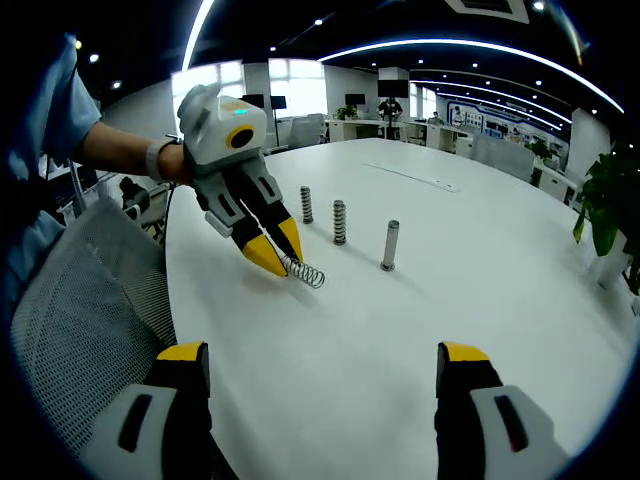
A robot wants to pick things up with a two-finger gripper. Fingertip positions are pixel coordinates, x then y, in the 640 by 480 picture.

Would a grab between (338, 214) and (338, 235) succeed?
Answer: Yes

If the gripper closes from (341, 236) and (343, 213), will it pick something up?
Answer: Yes

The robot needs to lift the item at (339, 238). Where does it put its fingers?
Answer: [[328, 227], [350, 220]]

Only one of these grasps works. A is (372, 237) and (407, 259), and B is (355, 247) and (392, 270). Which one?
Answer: A

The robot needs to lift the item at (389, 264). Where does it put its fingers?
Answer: [[380, 249], [400, 245]]

